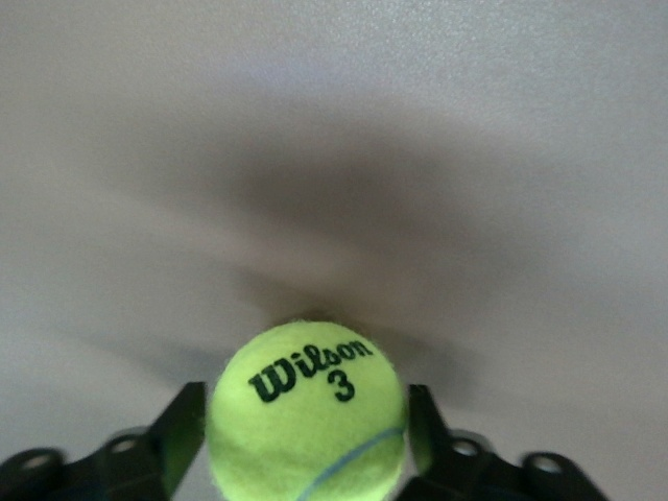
Input: is there a ball here
Output: yes
Input: Say which is nearer to the lens: the surface at 158,103 or the surface at 26,478.
Output: the surface at 26,478
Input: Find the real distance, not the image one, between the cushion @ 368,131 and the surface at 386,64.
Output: not in frame
Input: Is the surface at 122,154 less than 34 centimetres from the camera?
Output: yes
